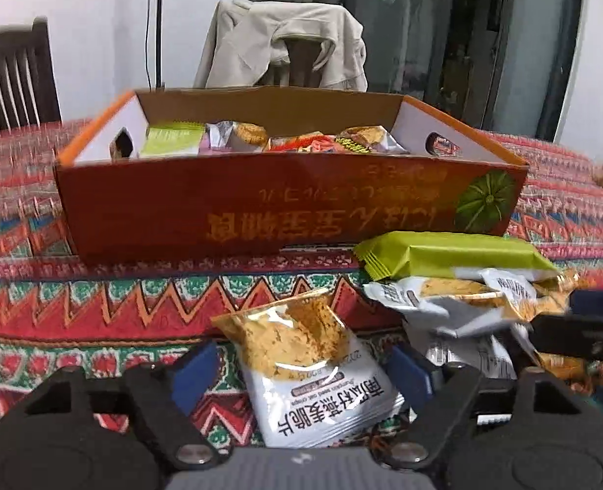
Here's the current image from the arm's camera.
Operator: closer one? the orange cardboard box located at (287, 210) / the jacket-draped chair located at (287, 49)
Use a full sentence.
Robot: Looking at the orange cardboard box located at (287, 210) and the jacket-draped chair located at (287, 49), the camera sits closer to the orange cardboard box.
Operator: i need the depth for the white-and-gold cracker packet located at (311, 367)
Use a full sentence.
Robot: The white-and-gold cracker packet located at (311, 367) appears at a camera distance of 15.3 cm.
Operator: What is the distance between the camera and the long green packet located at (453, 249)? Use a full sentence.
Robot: The long green packet located at (453, 249) lies at roughly 20.7 cm from the camera.
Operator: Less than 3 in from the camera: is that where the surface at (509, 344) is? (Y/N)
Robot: N
